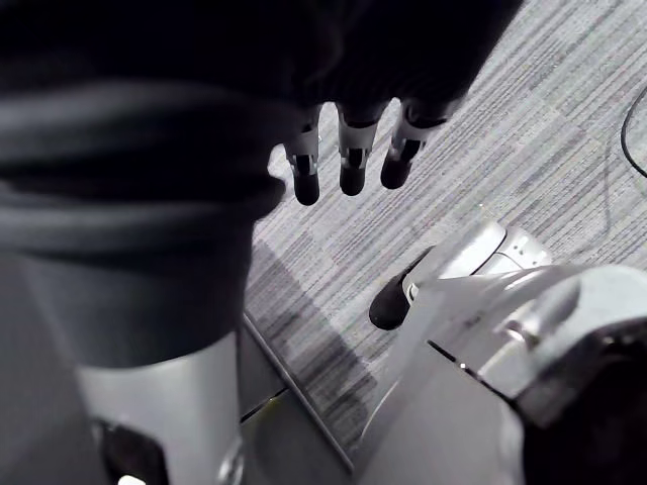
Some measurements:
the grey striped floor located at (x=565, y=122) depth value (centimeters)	50.1
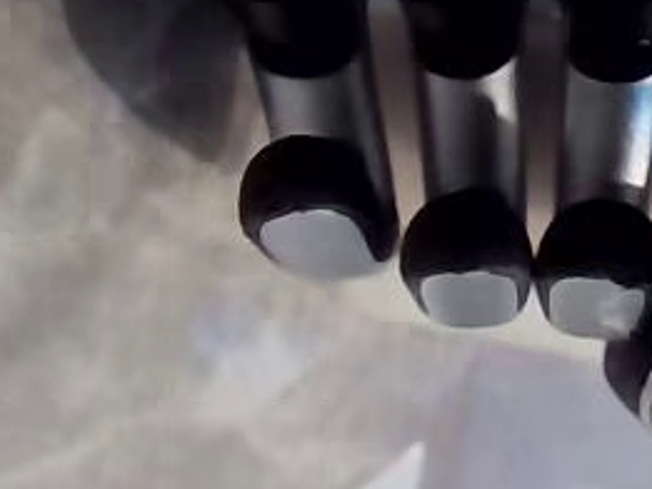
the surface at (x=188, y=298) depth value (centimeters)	14.9
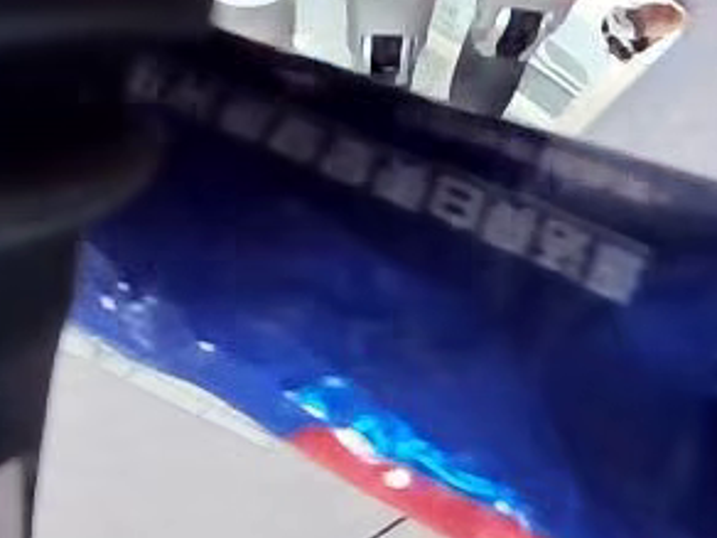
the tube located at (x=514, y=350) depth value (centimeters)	9.5
